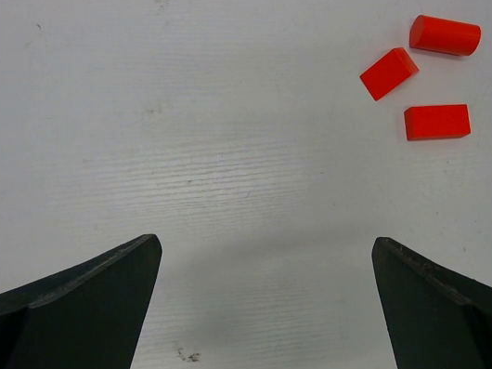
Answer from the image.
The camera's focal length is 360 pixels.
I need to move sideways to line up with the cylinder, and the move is 12.5 cm to the right.
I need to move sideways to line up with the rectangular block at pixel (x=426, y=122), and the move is 12.2 cm to the right.
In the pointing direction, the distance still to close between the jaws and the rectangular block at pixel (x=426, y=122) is 15.2 cm.
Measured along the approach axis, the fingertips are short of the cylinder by 20.1 cm.
